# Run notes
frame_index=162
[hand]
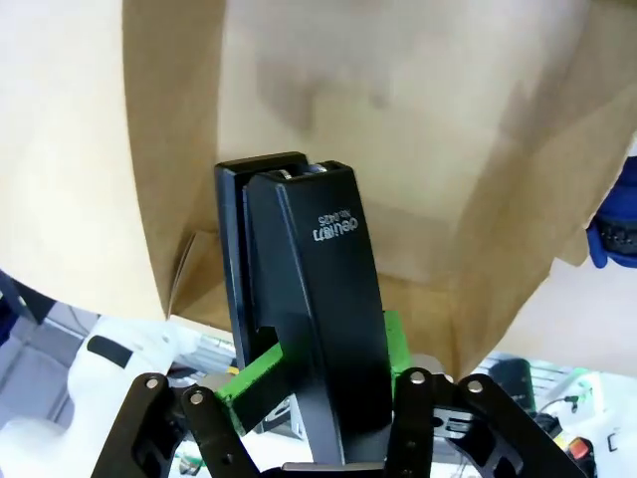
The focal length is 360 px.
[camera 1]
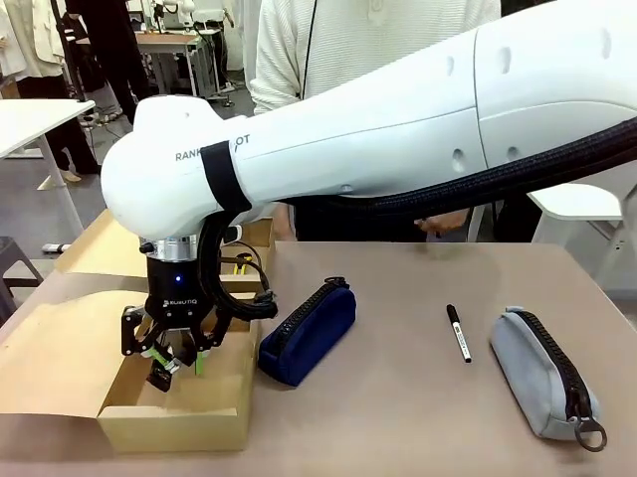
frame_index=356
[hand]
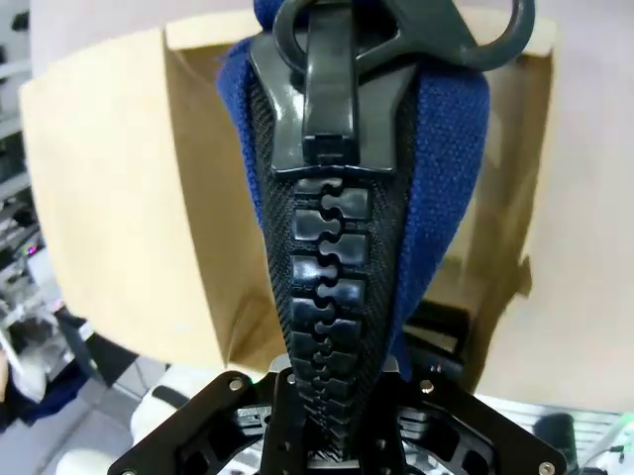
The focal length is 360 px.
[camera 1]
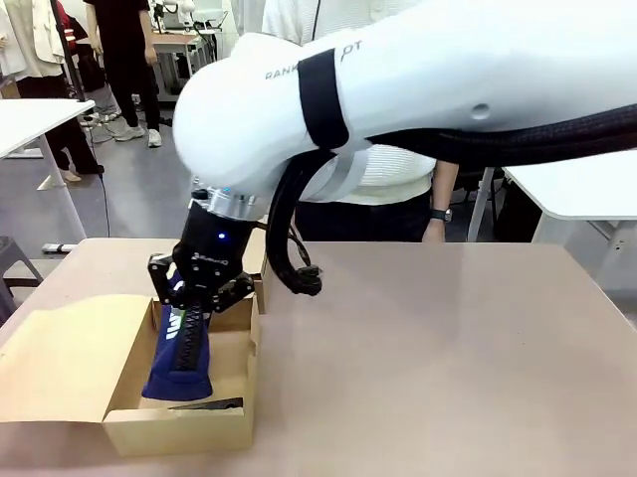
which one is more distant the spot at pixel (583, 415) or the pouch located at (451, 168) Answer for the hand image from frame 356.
The spot at pixel (583, 415)
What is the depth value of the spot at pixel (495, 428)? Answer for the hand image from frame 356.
Around 0.077 m
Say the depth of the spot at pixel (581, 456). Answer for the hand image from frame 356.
Around 0.475 m
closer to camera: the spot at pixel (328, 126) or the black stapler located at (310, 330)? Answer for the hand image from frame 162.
The black stapler located at (310, 330)
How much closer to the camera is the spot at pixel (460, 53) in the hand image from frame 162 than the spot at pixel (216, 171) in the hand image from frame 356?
0.069 m
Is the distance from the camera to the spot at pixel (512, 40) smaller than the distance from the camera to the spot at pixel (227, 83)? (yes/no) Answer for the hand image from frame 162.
Yes
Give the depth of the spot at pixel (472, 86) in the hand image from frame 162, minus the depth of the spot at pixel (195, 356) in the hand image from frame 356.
-0.100 m
